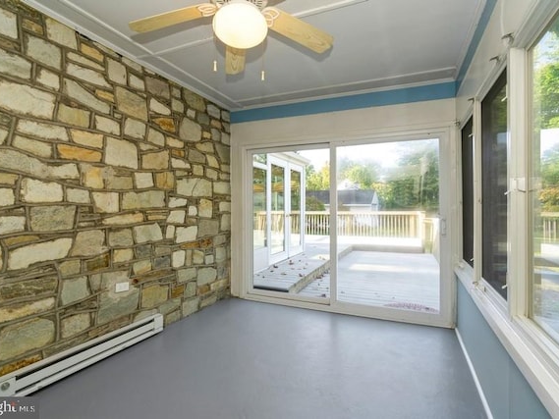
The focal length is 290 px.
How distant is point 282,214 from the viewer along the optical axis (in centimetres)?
561

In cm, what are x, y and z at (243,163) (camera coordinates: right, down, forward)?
(-51, -65, 409)

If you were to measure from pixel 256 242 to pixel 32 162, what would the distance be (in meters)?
3.16

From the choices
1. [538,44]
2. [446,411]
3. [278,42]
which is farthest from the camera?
[278,42]

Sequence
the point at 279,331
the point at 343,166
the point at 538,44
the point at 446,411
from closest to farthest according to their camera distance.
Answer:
the point at 538,44
the point at 446,411
the point at 279,331
the point at 343,166

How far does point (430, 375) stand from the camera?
2173mm

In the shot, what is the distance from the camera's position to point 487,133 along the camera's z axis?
2019mm

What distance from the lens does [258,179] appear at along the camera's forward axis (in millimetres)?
4689

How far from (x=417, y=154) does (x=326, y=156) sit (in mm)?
1091

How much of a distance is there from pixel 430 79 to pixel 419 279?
7.30 ft

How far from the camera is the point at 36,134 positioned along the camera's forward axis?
2077 millimetres

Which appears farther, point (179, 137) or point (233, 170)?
point (233, 170)

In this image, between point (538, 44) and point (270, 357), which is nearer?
point (538, 44)

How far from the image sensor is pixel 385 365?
2.32 m

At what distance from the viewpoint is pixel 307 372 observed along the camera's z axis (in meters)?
2.24

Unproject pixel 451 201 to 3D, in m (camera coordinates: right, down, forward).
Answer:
(1.82, -0.08, 3.01)

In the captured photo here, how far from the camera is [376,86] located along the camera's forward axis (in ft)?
10.7

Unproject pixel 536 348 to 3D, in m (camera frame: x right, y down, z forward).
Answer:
(1.07, 0.58, 1.17)

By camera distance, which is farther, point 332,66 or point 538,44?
point 332,66

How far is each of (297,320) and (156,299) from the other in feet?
5.05

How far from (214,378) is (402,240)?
246cm

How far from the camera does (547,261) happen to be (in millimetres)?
1256

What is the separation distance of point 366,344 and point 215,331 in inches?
59.7
